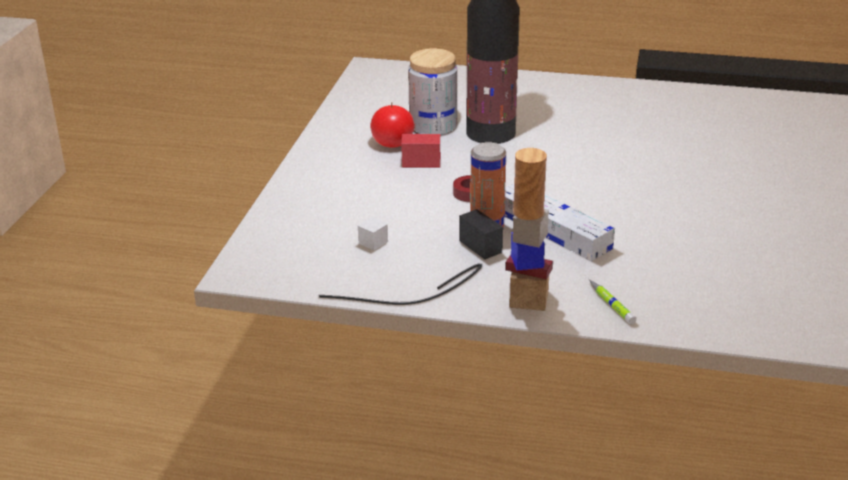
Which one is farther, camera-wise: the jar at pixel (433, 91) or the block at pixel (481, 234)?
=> jar
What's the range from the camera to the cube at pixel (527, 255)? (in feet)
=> 5.1
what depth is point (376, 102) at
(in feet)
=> 7.1
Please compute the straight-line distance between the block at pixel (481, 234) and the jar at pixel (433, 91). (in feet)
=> 1.3
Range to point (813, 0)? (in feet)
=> 14.0
